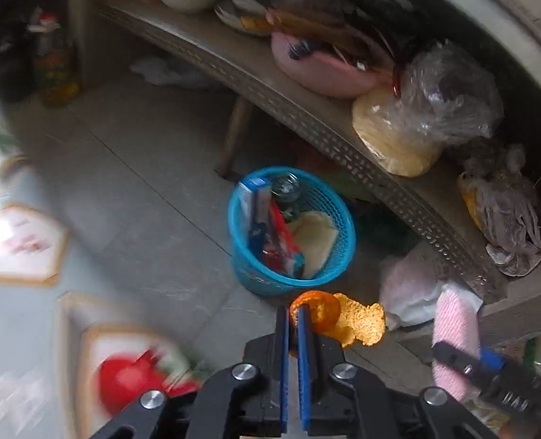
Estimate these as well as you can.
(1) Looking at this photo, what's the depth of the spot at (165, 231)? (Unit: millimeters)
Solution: 678 mm
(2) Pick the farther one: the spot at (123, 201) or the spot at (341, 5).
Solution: The spot at (123, 201)
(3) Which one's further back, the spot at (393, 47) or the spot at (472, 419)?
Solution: The spot at (393, 47)
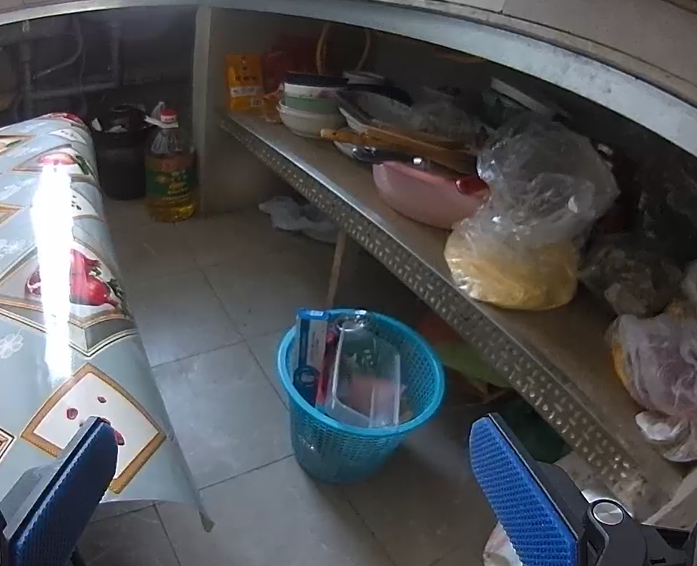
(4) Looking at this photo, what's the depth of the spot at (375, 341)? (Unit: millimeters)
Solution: 684 mm
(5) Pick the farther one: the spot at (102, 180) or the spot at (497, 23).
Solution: The spot at (102, 180)
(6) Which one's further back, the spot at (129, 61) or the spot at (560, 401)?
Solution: The spot at (129, 61)
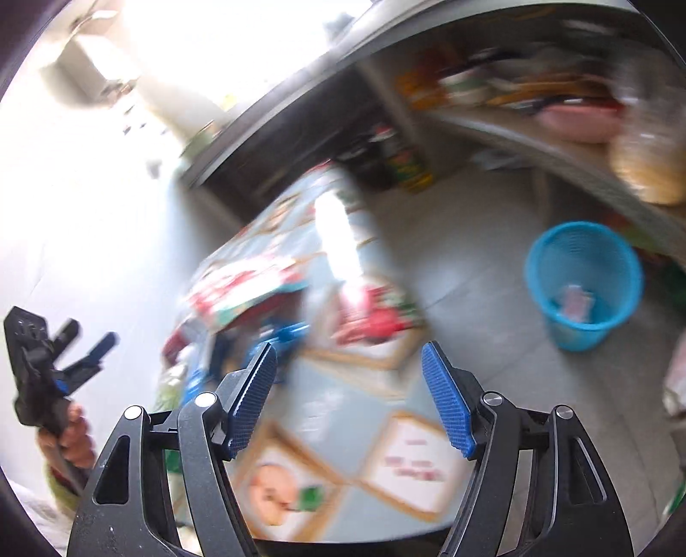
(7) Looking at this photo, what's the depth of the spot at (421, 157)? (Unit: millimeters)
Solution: 1029 mm
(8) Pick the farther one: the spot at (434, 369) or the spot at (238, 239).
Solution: The spot at (238, 239)
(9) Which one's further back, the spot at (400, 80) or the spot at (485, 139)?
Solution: The spot at (400, 80)
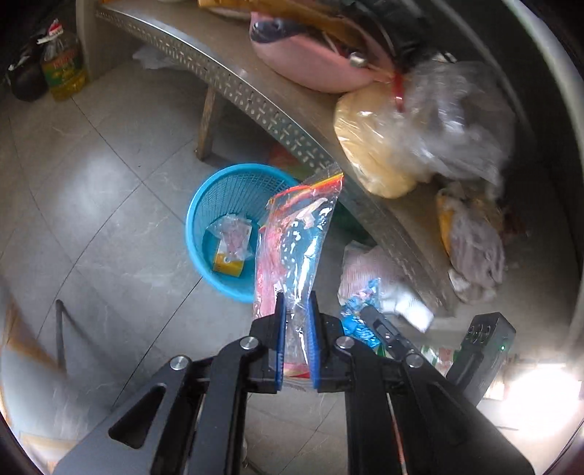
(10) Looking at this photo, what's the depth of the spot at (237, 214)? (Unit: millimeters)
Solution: 530 mm
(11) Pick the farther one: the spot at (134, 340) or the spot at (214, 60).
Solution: The spot at (134, 340)
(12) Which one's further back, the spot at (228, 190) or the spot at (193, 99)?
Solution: The spot at (193, 99)
